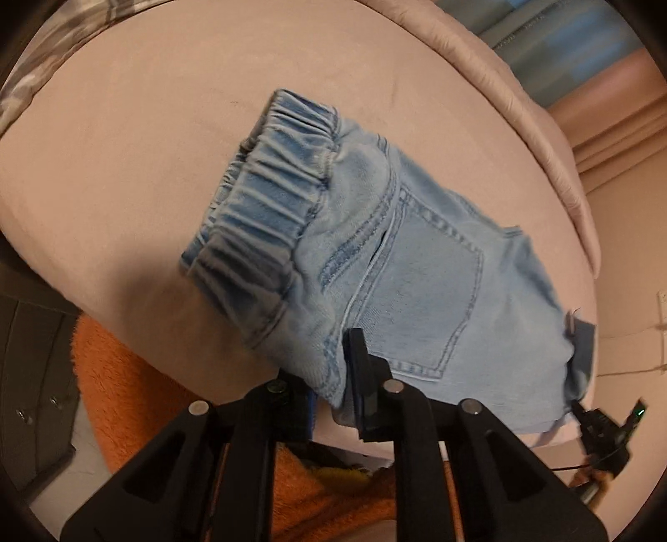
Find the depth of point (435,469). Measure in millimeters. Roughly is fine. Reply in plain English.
Depth: 43 mm.
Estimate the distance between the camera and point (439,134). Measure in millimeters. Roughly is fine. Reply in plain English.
It's about 256 mm away.
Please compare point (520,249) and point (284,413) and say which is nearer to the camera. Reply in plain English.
Going with point (284,413).
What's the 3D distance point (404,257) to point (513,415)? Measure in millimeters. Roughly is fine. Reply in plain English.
They're about 236 mm apart.
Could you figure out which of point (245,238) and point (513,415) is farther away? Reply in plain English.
Point (513,415) is further.
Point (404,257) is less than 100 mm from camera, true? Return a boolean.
false
